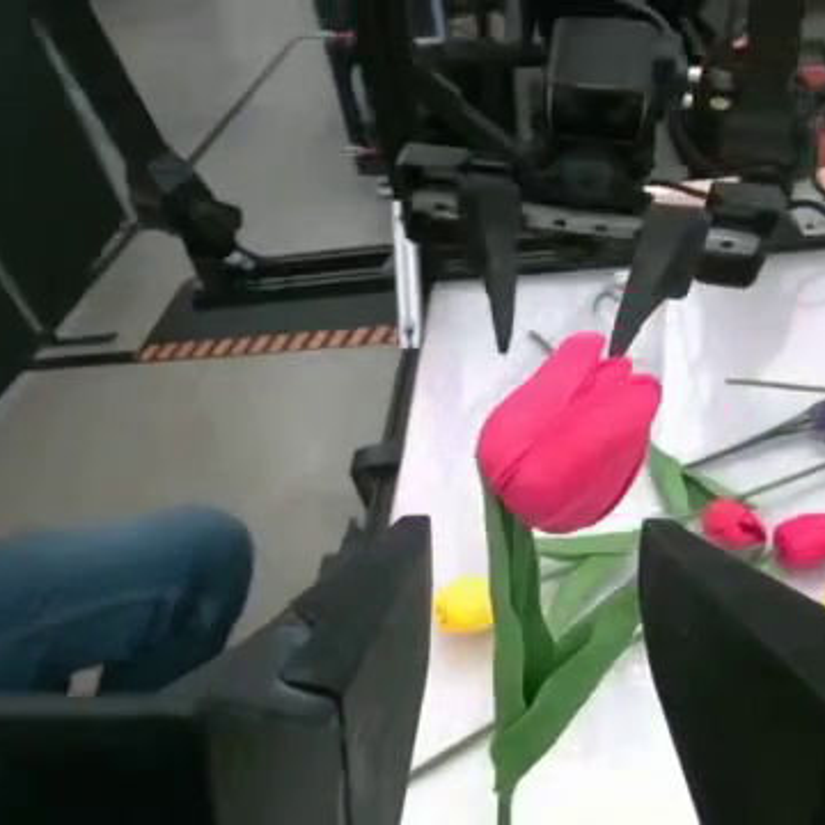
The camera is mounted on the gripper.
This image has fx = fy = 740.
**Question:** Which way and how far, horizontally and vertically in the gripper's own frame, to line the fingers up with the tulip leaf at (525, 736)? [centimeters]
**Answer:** right 0.5 cm, down 10.0 cm

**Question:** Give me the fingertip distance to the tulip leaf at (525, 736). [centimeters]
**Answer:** 12.0 cm

